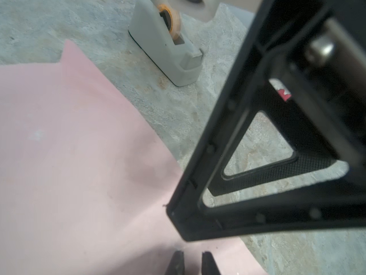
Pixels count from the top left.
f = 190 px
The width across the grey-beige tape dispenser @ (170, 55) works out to 5.7 cm.
